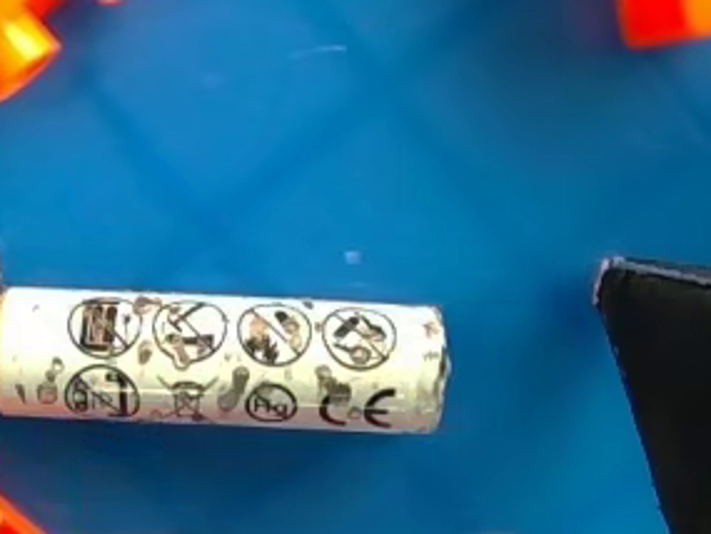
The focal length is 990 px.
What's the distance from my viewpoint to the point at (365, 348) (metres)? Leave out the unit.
0.098

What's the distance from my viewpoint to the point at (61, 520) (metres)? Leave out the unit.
0.111

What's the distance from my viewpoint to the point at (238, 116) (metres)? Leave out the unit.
0.108

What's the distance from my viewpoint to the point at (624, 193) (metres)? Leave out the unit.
0.113

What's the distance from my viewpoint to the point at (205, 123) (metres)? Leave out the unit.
0.107

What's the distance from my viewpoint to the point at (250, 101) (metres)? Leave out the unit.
0.108

